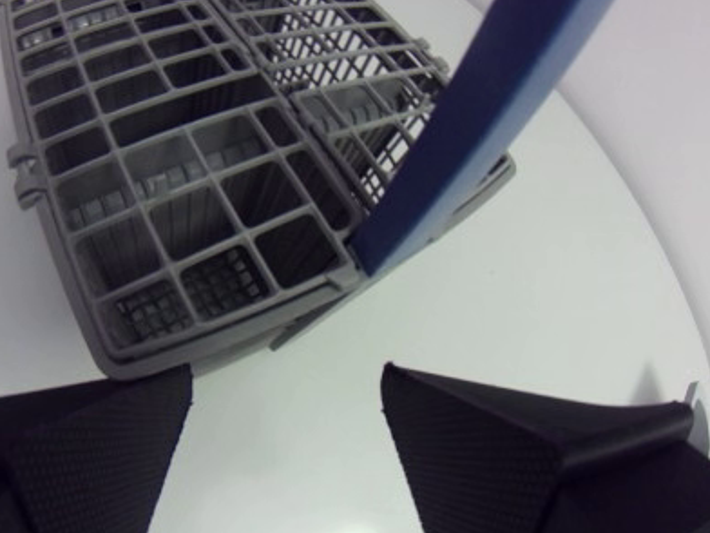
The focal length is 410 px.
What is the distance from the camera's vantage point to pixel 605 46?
38.0 cm

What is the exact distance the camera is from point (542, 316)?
290 millimetres

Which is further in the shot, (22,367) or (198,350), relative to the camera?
(22,367)

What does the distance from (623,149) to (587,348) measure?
0.976 feet

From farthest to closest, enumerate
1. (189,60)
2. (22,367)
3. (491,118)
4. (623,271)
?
(623,271), (22,367), (189,60), (491,118)

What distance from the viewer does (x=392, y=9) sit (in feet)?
1.232

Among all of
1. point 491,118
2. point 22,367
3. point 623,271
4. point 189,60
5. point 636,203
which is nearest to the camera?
point 491,118

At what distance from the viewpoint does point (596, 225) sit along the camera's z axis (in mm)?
370

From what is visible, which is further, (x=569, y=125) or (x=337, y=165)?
(x=569, y=125)

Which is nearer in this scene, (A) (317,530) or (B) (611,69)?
(A) (317,530)

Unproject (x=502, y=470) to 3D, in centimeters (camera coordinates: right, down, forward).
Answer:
(2.6, 3.3, 6.0)

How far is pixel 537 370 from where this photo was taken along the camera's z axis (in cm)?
27.0

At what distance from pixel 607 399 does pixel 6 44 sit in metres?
0.436

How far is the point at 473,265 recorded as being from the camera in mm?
278

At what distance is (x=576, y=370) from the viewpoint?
0.287 metres

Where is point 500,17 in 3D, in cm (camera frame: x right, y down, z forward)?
(2.6, -4.1, 5.6)

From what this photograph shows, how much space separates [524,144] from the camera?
0.364 metres

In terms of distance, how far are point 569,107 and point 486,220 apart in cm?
28.7

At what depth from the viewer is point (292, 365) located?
0.676ft

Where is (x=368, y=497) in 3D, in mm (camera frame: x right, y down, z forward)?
(11, 122, 195)

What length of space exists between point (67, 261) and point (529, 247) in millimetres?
312

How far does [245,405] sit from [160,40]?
165 millimetres

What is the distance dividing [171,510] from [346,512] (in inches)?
3.51
